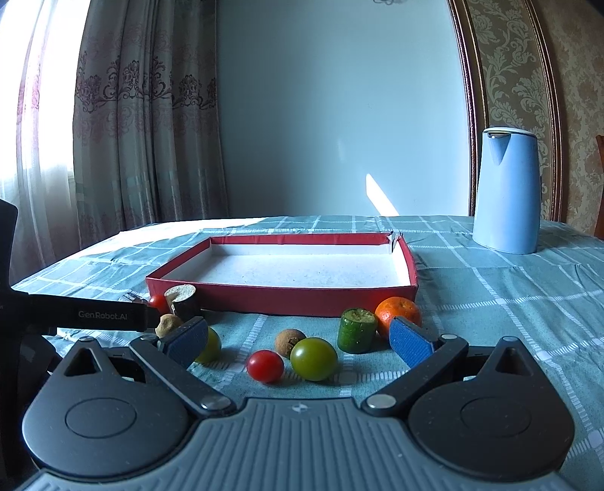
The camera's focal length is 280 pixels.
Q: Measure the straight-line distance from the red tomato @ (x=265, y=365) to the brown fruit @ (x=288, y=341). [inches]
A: 1.2 in
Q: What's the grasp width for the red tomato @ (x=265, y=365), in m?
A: 0.028 m
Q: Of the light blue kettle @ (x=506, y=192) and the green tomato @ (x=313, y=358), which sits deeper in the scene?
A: The light blue kettle
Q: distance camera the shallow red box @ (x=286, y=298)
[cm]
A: 27.2 cm
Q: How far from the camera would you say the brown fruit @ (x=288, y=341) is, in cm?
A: 21.3 cm
